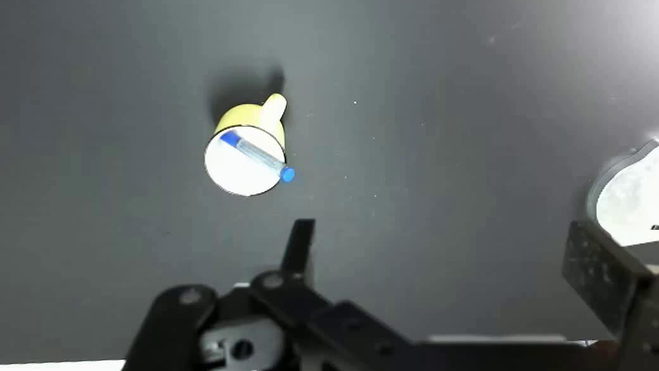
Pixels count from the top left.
Measured from the camera, the spot at 252,11 is 550 mm away.
The distance from the camera to the spot at 100,345 is 807 mm.
Between the spot at 232,7 and the spot at 228,236, the one that lies farther from the camera is the spot at 228,236.
The camera is separated from the spot at 41,144 by 617 mm.
The spot at 92,351 is at a depth of 810 mm.
